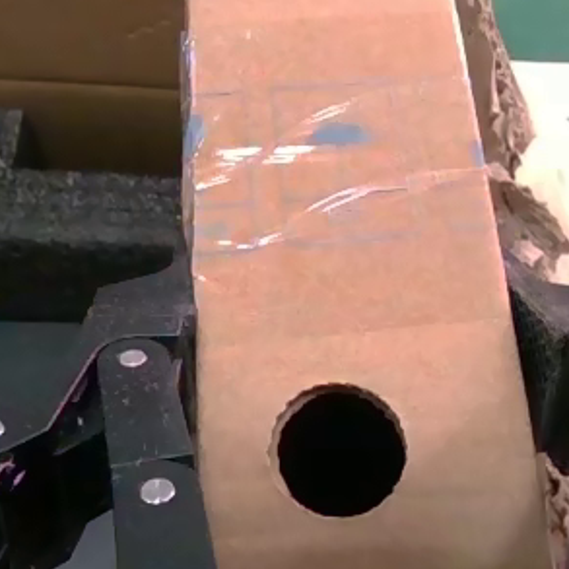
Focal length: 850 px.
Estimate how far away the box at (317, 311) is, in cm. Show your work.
Physical size ≈ 4.8 cm
Edges: (199, 324), (506, 292)
Apparent size = √((506 - 199)² + (324 - 292)²) = 309 px
Depth = focal length × physical size / apparent size = 850 × 4.8 / 309 = 13.2 cm
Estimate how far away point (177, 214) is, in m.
0.40
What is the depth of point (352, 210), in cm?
13.5
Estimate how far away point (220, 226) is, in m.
0.13
